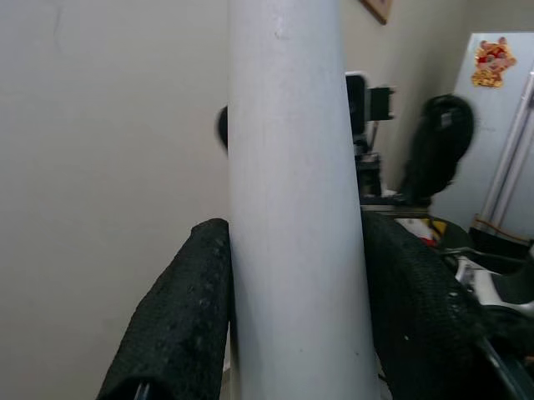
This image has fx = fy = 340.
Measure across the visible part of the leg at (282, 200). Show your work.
True span ~ 3.3 cm
Edges: (231, 204), (357, 196)
Apparent span = sqrt((357 - 231)**2 + (204 - 196)**2) = 126 px
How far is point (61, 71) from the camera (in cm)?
51.9
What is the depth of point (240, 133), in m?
0.088
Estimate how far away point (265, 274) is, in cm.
7.9
